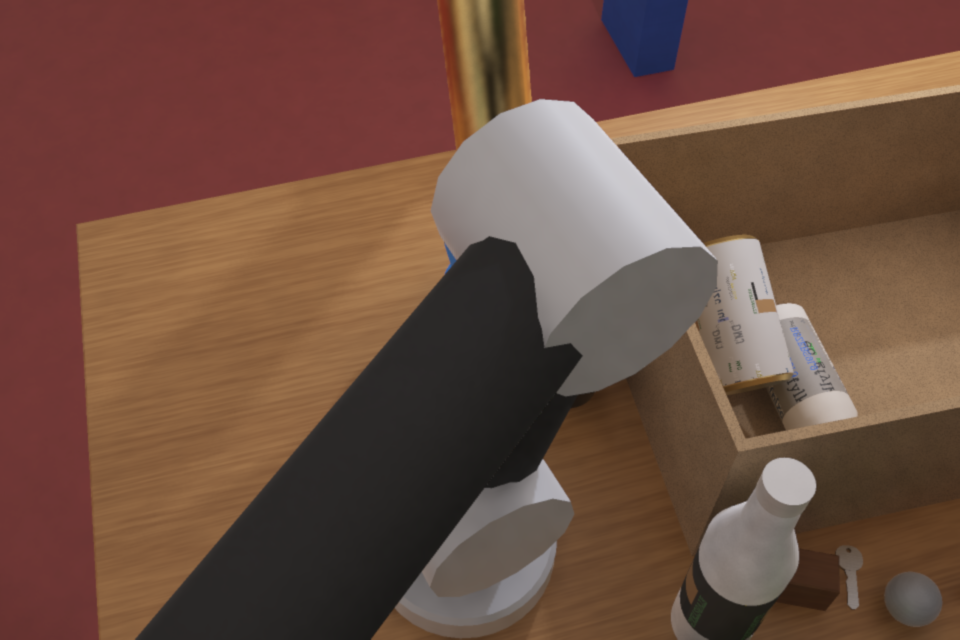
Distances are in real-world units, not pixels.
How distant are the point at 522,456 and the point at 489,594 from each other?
0.557ft

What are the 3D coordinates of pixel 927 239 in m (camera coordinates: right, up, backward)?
(0.443, 0.080, -0.970)

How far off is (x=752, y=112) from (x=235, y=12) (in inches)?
64.08

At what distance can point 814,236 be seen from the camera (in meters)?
0.972

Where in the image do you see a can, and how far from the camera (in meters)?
[743,319], 0.778 meters

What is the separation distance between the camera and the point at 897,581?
731mm

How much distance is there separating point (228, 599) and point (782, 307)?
0.582 m

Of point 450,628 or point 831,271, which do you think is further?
point 831,271

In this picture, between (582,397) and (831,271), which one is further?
(831,271)

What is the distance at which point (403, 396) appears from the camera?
45.2cm

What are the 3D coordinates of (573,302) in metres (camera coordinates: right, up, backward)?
(0.044, 0.008, -0.459)

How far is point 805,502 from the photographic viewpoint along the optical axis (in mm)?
550

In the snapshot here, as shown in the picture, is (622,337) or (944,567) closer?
(622,337)

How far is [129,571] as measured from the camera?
766 mm

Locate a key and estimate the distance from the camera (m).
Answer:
(850, 569), 0.766 m

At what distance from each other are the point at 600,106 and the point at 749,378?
4.856ft

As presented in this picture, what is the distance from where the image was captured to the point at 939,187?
95.5cm

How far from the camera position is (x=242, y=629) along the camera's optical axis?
40.7 cm

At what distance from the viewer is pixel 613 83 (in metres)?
2.202
